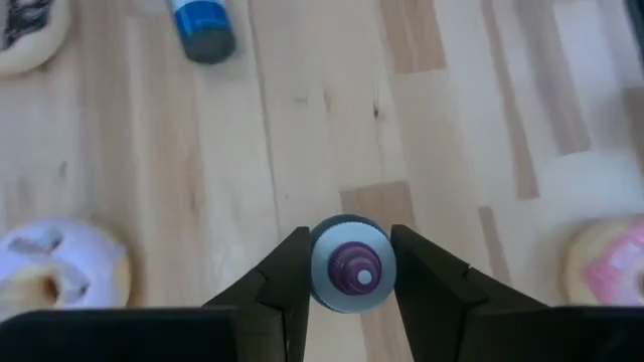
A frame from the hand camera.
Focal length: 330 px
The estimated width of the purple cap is 1.5cm.
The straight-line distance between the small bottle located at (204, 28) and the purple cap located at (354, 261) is 17.6cm.
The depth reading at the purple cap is 9.1cm.
